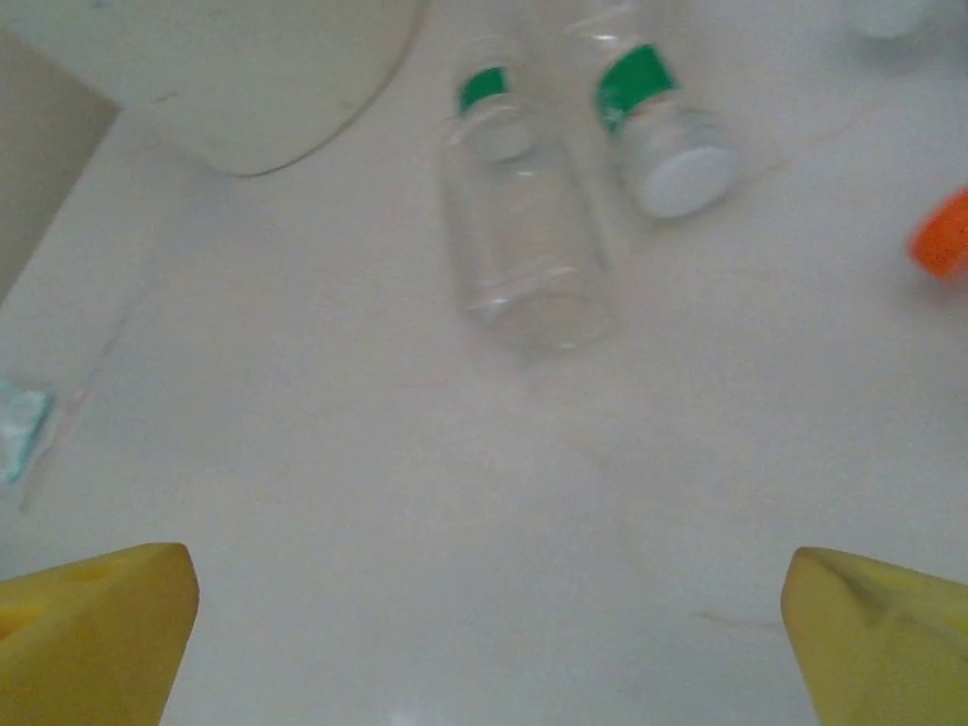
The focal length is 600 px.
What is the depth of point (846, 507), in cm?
19.5
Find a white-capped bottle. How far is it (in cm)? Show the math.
Position in the image: (522, 233)
Opposite edges: (445, 212), (577, 185)
Size in the image = √((577 - 445)² + (212 - 185)²) = 135 px
Real size ≈ 5.6 cm
Distance = focal length · real size / size in the image = 600 · 5.6 / 135 = 24.9 cm
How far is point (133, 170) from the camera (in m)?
0.51
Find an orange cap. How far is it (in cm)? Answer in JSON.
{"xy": [940, 245], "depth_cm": 17.9}
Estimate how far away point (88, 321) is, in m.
0.45
